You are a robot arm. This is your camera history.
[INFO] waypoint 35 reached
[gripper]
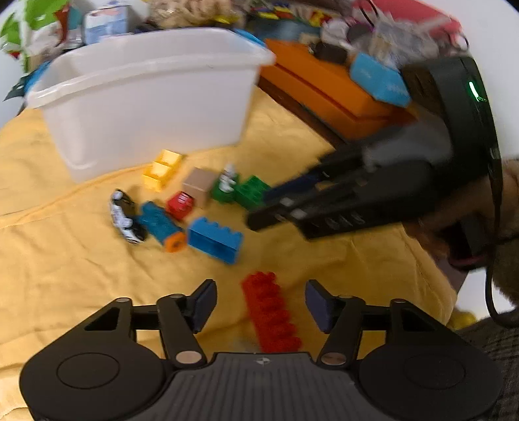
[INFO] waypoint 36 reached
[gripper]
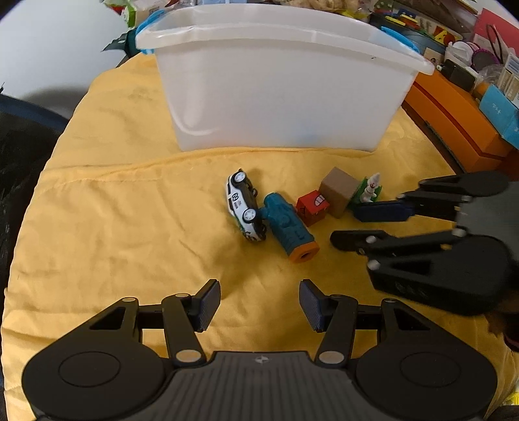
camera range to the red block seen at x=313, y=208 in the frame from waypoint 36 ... 0.193 m
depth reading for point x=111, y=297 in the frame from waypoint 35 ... 0.174 m
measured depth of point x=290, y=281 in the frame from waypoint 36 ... 0.177 m
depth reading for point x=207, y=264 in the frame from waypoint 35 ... 0.215 m
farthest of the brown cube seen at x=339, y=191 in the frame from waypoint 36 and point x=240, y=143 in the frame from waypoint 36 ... point x=240, y=143 in the frame from waypoint 36
